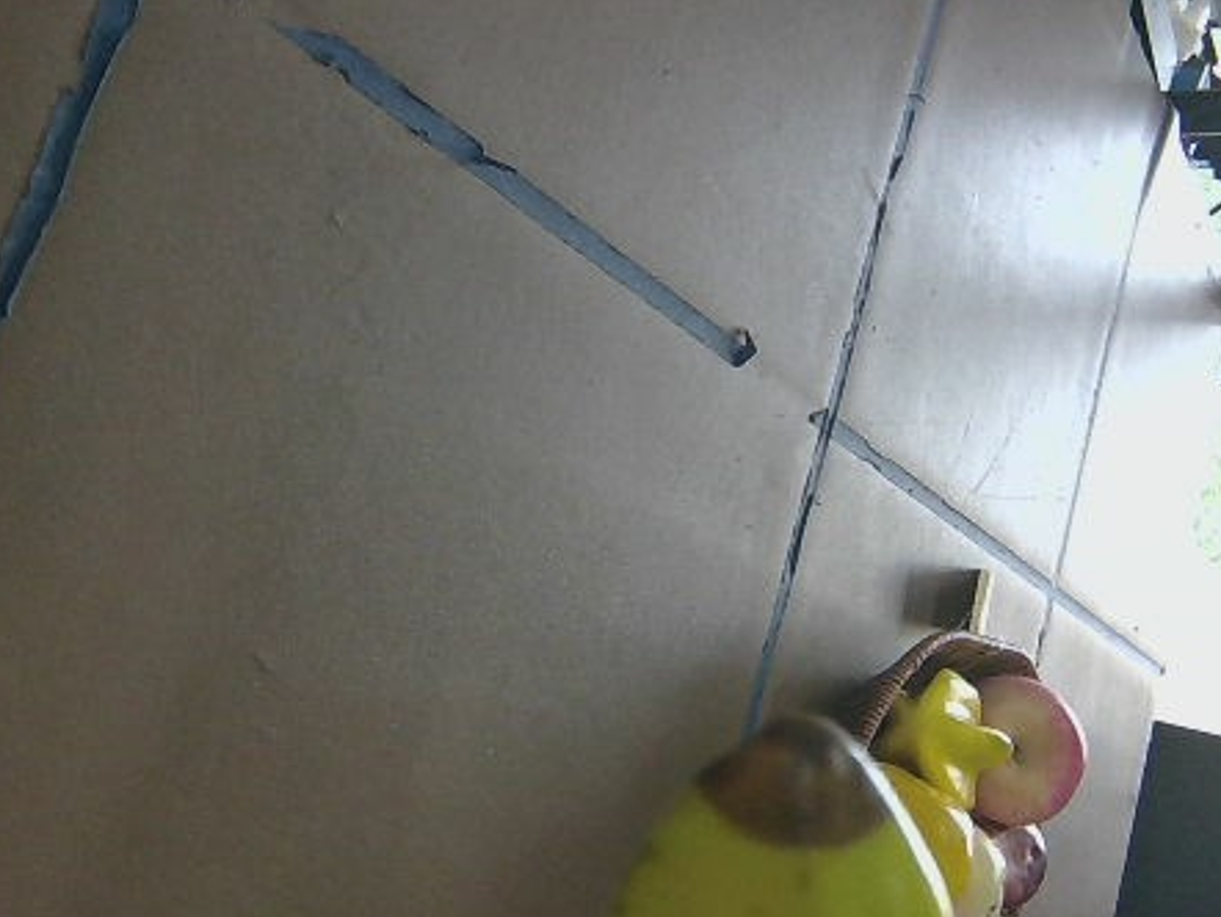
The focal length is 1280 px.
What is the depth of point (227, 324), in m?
0.336
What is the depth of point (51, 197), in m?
0.293
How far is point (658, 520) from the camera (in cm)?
51.2
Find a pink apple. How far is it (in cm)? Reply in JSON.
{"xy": [1026, 788], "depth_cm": 71.6}
